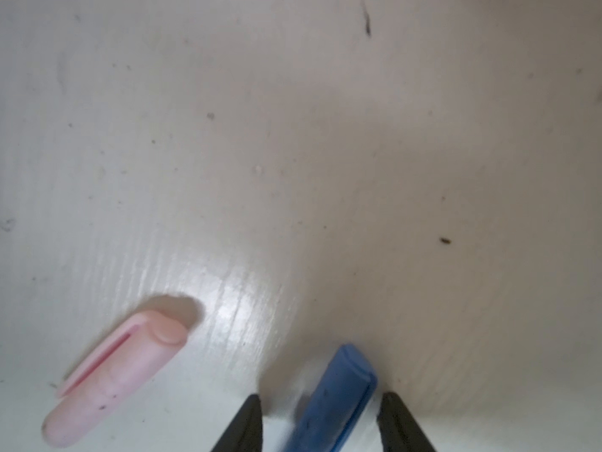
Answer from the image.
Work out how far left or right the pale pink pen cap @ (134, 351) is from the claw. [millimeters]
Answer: left 54 millimeters
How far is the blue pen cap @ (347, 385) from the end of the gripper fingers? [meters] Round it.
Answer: roughly 0.02 meters
